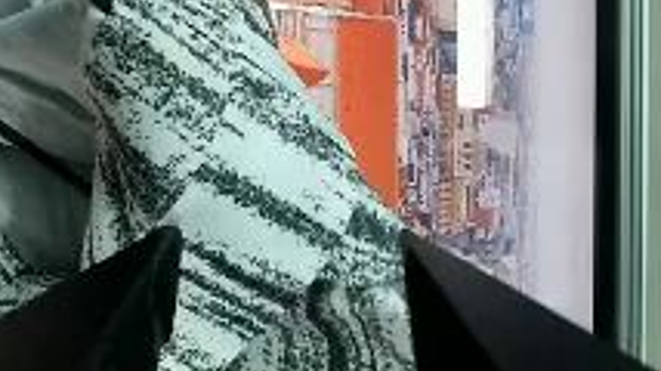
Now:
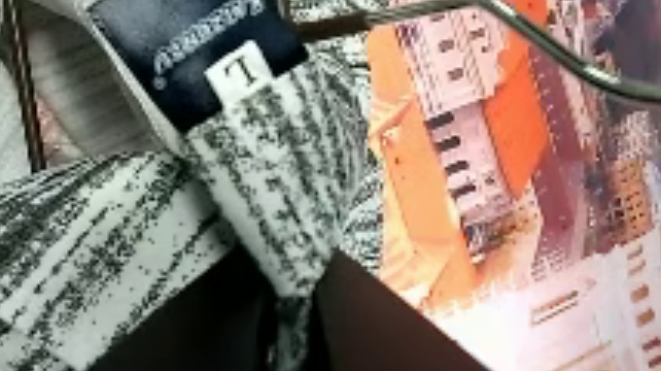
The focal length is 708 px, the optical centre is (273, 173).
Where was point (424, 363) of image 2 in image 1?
on the gripper
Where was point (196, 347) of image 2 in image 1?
on the gripper
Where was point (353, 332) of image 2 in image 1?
on the gripper
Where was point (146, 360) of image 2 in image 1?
on the gripper
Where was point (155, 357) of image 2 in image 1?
on the gripper
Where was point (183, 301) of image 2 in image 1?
on the gripper
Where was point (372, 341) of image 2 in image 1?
on the gripper
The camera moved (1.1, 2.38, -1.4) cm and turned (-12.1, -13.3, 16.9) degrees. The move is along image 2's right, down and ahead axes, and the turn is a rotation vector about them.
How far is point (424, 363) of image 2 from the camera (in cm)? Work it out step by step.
In image 1: it moves with the camera, so can't triangulate
Estimated depth ≈ 10.1 cm
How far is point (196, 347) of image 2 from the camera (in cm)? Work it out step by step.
In image 1: it moves with the camera, so can't triangulate
Estimated depth ≈ 10.4 cm
